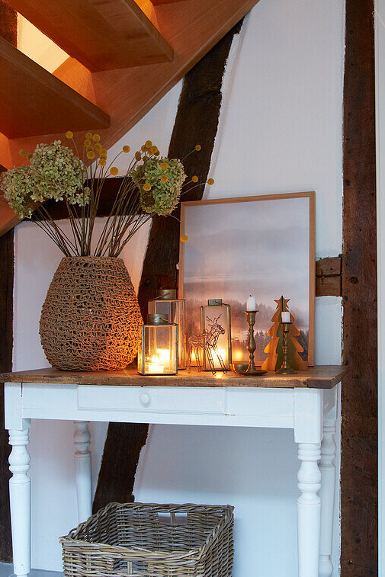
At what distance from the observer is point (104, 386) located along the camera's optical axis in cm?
184

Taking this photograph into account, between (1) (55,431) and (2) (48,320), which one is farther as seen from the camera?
(1) (55,431)

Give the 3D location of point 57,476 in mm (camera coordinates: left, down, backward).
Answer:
(510, 712, -2452)

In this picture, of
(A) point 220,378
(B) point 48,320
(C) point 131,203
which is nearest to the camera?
(A) point 220,378

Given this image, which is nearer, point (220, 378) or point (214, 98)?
point (220, 378)

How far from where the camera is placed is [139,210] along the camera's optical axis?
2397mm

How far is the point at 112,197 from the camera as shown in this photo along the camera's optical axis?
2.43m

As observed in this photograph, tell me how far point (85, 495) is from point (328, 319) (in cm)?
104

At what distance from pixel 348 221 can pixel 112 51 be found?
3.28 feet

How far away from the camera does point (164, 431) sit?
233 cm

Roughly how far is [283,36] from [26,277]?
128 cm

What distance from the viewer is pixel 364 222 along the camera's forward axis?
2.15 metres

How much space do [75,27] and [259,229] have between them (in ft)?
2.92

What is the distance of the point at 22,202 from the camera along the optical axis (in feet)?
6.66

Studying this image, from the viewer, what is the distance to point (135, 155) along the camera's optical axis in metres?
2.25

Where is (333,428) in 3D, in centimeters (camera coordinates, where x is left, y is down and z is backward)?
(-44, 44, -203)

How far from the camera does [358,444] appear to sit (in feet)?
6.95

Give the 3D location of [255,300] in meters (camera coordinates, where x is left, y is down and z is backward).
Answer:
(-0.21, 0.04, -2.14)

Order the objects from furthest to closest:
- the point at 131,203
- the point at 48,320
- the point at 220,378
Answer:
the point at 131,203 → the point at 48,320 → the point at 220,378

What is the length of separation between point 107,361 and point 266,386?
22.5 inches

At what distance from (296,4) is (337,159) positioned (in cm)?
57

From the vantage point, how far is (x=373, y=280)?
2131mm

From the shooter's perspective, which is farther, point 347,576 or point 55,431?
point 55,431
